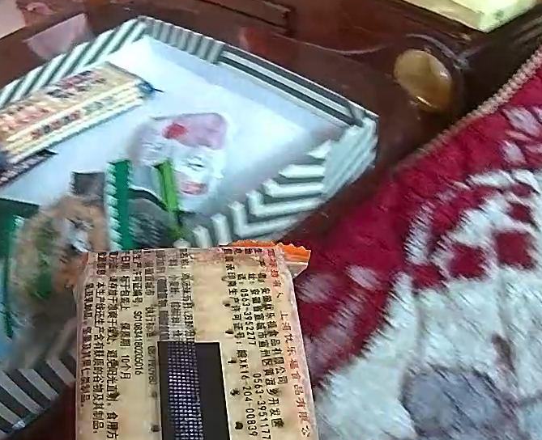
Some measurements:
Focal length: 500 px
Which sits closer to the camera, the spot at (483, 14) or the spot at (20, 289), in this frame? the spot at (20, 289)
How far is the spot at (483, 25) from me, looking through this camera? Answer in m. 0.445 metres
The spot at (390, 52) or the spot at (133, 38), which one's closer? the spot at (133, 38)
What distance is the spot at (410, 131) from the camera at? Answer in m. 0.329 metres
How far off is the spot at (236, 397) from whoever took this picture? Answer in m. 0.105 metres
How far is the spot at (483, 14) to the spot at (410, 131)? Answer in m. 0.219 metres
